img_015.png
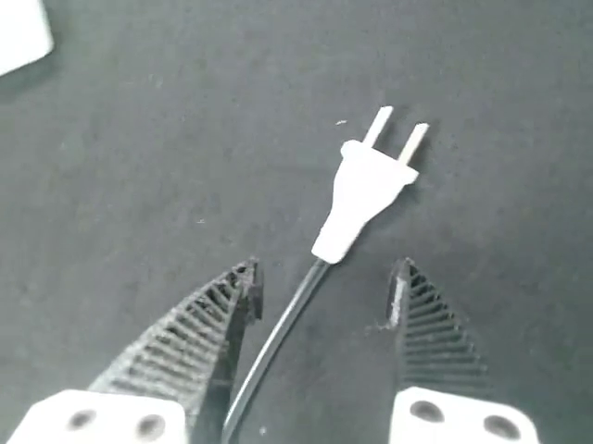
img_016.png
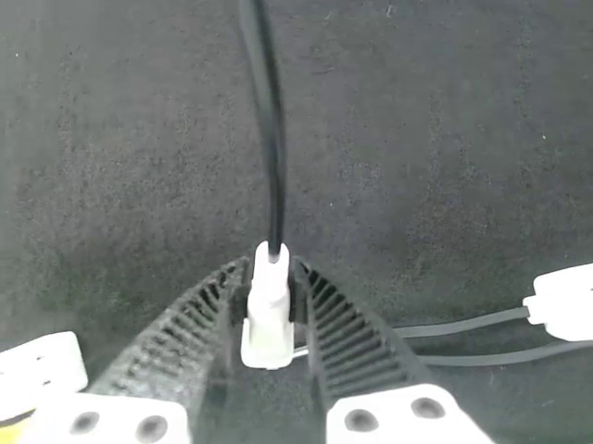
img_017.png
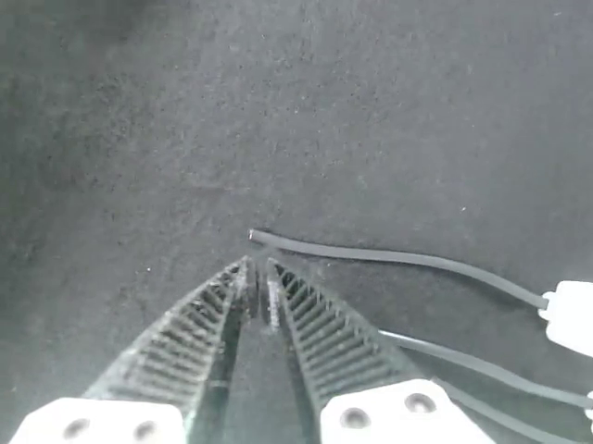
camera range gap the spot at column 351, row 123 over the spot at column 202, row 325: 3.5 in
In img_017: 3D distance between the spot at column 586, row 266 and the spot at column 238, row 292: 6.4 in
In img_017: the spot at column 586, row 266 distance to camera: 7.4 in
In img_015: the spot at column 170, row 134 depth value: 6.4 in
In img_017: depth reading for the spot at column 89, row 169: 7.0 in
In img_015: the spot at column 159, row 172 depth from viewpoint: 6.4 in
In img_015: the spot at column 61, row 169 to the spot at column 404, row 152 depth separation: 1.0 in
